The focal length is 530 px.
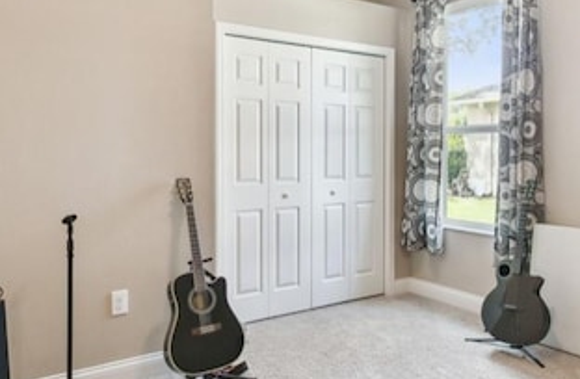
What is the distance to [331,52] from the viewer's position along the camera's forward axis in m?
3.79

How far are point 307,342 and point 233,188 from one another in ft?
3.51

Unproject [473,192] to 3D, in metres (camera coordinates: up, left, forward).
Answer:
(-0.01, -1.32, 3.74)

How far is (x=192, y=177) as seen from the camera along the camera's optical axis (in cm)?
282

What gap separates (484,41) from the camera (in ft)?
11.7

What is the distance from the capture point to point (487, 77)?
3.56m

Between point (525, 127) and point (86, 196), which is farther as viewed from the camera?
point (525, 127)

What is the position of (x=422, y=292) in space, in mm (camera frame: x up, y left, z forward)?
(-800, -1049, 4137)

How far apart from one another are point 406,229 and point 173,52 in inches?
88.4

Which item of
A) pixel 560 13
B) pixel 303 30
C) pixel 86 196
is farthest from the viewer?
pixel 303 30

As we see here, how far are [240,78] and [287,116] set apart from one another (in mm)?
426

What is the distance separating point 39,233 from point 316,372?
5.01 ft

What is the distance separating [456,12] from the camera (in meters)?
3.71

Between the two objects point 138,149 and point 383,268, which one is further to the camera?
point 383,268

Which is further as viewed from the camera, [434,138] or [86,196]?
[434,138]

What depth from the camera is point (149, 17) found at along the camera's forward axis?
264cm

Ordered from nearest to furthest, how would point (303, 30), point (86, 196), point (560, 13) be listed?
point (86, 196) → point (560, 13) → point (303, 30)

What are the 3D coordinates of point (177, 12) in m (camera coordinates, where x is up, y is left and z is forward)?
(0.93, 0.58, 2.71)

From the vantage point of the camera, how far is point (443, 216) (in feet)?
12.9

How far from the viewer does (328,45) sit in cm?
374

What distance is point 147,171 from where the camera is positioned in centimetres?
270

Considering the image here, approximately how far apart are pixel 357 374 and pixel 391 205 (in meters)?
1.67

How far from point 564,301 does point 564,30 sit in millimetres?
1608
